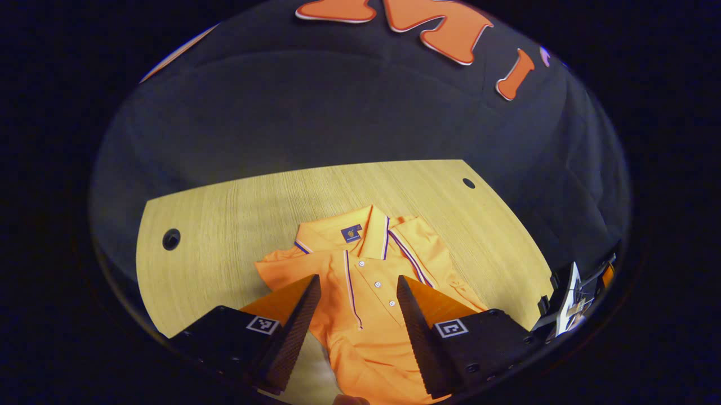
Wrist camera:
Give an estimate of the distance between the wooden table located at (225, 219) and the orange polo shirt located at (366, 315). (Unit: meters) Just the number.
0.320
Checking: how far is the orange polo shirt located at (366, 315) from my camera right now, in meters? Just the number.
0.223
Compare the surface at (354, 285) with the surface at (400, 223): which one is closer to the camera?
surface at (354, 285)
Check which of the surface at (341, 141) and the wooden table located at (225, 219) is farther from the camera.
surface at (341, 141)
